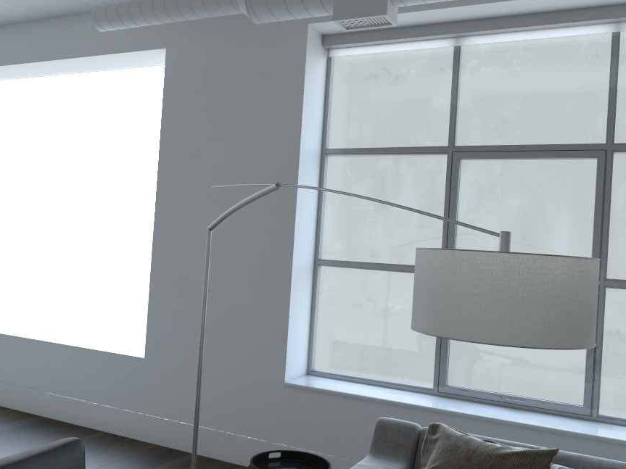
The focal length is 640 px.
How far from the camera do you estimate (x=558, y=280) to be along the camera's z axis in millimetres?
1389

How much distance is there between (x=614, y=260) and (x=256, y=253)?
1625 cm

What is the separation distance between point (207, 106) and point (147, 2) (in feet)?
2.73

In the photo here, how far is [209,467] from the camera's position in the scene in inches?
163

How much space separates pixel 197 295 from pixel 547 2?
286 centimetres

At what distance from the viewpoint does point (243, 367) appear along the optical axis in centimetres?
429

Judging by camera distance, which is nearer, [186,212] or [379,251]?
[186,212]

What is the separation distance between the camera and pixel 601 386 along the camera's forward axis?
699 inches

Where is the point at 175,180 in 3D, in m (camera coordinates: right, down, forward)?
(-0.99, -0.39, 4.62)

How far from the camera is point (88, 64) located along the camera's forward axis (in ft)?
17.4

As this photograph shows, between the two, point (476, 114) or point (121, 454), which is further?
point (476, 114)

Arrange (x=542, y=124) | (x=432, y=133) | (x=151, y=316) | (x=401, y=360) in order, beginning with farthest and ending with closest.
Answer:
(x=542, y=124) > (x=432, y=133) > (x=401, y=360) > (x=151, y=316)

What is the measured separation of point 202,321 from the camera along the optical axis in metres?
3.20

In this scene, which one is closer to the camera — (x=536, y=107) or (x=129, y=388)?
(x=129, y=388)

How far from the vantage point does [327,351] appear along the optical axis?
51.9 feet

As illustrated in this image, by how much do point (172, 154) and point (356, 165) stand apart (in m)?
12.5

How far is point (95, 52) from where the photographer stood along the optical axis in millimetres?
5028

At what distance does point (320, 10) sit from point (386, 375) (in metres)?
13.8

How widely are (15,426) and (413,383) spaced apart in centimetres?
1281

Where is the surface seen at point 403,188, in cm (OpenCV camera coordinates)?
(245, -123, 1746)

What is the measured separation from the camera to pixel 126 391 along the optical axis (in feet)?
15.5

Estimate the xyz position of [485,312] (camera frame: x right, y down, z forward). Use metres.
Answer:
(0.37, 0.17, 1.40)

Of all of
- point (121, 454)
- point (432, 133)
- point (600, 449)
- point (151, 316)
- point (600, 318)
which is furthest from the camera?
point (432, 133)
